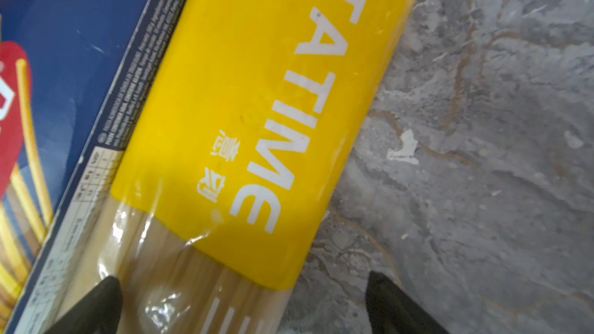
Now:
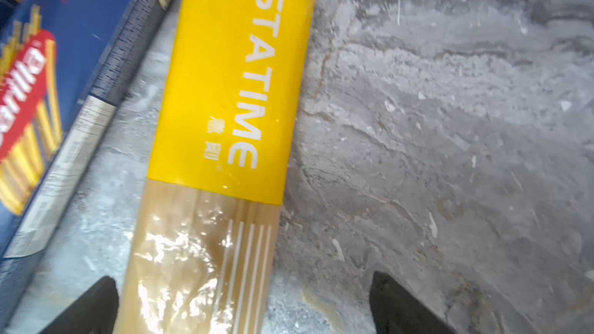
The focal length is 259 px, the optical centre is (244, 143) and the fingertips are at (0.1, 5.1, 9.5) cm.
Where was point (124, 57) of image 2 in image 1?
[144, 77]
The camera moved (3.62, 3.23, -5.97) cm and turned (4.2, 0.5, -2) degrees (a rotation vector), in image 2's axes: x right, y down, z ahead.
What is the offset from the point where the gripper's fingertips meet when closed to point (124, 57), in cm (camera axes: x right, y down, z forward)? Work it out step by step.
In image 1: (144, 77)
Lens distortion: small
Without the rotation = (144, 77) rotated by (-4.2, -0.5, 2) degrees = (145, 93)
Disparity in y = 93 - 57 = 36 px
Pixels from centre = 93 - 143 = -50 px
Depth = (focal length · move down - pixels from centre · move ahead) / disparity = (259 · 3.23 - (-50) · (-5.97)) / 36 = (836.57 - 298.5) / 36 = 538.07 / 36 = 14.9 cm
Right of the camera ≈ -6.9 cm
Down from the camera ≈ -4.7 cm
Offset = (right, down, depth) - fingertips = (-6.9, -4.7, 14.9) - (0.1, 5.1, 9.5) = (-7.0, -9.8, 5.4) cm
Would closing now pinch that exact spot? no
